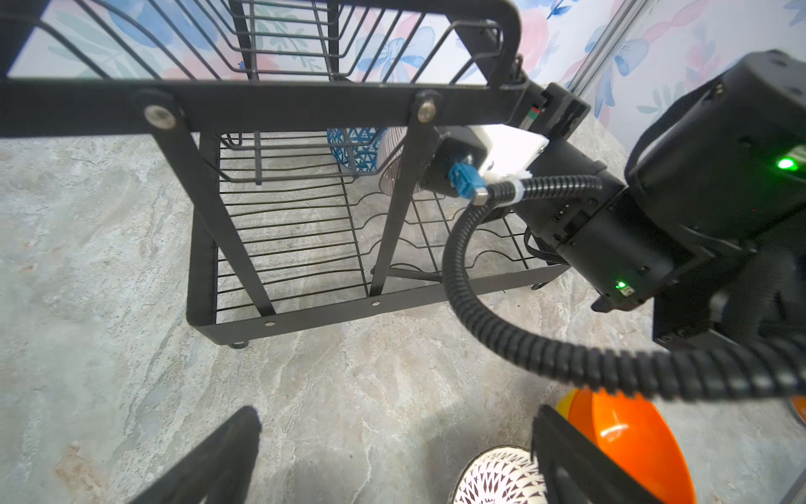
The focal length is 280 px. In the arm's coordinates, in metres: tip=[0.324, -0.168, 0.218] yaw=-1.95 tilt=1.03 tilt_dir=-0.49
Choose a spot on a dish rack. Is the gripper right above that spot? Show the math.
Dish rack: at (312, 250)
Where the gripper would land: (356, 439)
Offset right in the image ≈ -0.066 m
Offset up in the image ≈ 0.187 m
Image right, in the arm's axes = (cos(yaw), sin(yaw)) = (cos(-1.95), sin(-1.95)) = (-0.370, -0.929)
Image up, in the arm's axes = (-sin(yaw), cos(yaw)) = (0.929, -0.370)
Move = offset right · image right + offset up · image up = -0.066 · (-0.370, -0.929) + 0.187 · (0.929, -0.370) = (0.198, -0.008) m
Goal = tip + move = (0.324, -0.168) + (0.198, -0.008) = (0.522, -0.176) m
Distance to move = √(0.198² + (-0.008)²) = 0.198 m
Lined up (within 0.02 m)? 0.198 ≥ 0.02, so no
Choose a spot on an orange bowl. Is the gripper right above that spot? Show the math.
Orange bowl: at (625, 426)
Where the gripper would land: (356, 439)
Offset right in the image ≈ 0.261 m
Offset up in the image ≈ 0.006 m
Image right, in the arm's axes = (cos(yaw), sin(yaw)) = (cos(-1.95), sin(-1.95)) = (-0.370, -0.929)
Image up, in the arm's axes = (-sin(yaw), cos(yaw)) = (0.929, -0.370)
Move = offset right · image right + offset up · image up = 0.261 · (-0.370, -0.929) + 0.006 · (0.929, -0.370) = (-0.091, -0.245) m
Goal = tip + move = (0.324, -0.168) + (-0.091, -0.245) = (0.233, -0.413) m
Distance to move = √((-0.091)² + (-0.245)²) = 0.261 m
Lined up (within 0.02 m)? 0.261 ≥ 0.02, so no
